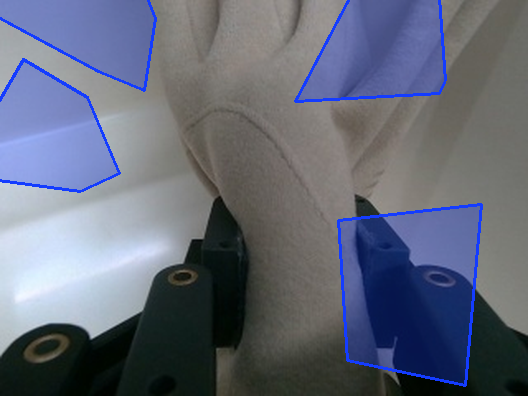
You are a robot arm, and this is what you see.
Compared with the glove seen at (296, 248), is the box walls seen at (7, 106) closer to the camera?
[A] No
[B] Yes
A
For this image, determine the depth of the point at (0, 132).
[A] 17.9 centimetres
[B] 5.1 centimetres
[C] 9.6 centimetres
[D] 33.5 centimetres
A
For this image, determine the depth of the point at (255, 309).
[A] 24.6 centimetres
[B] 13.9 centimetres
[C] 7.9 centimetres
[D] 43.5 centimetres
C
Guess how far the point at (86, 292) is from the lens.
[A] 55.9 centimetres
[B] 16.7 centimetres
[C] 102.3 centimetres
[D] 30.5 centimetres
B
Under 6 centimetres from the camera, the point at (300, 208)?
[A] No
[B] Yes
A
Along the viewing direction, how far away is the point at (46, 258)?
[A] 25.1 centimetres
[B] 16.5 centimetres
B
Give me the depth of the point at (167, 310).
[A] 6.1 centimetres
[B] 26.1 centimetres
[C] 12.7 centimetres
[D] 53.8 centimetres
A
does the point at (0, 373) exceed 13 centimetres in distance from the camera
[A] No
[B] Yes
A
